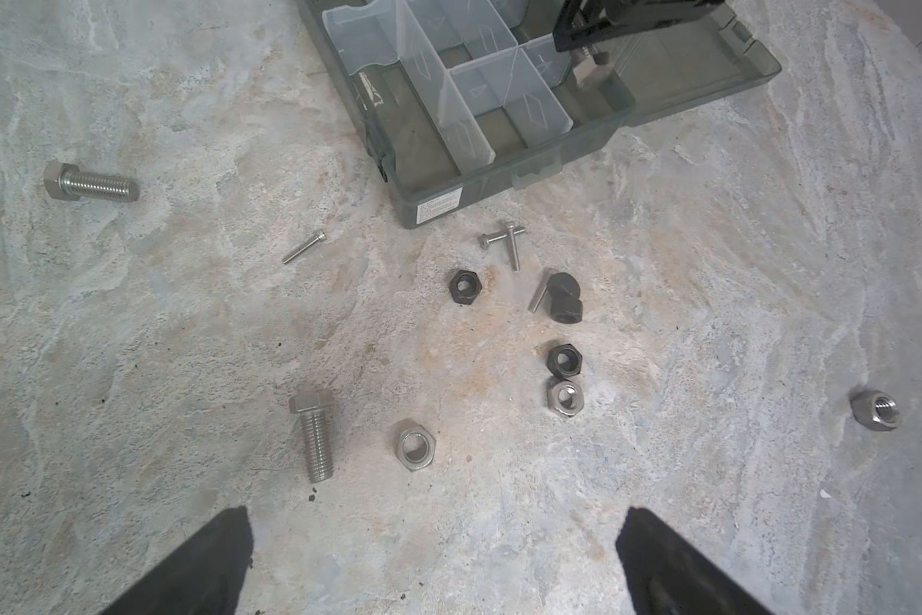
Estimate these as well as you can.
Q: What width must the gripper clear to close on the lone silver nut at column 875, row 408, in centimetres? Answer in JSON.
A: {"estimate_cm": 3.0}
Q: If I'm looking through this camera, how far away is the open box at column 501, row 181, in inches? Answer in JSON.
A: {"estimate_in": 11.2}
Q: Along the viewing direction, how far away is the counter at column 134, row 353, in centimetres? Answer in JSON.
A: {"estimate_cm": 25.3}
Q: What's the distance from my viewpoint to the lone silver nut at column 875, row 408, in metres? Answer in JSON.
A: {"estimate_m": 0.282}
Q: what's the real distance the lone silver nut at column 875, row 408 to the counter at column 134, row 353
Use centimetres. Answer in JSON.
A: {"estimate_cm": 50.6}
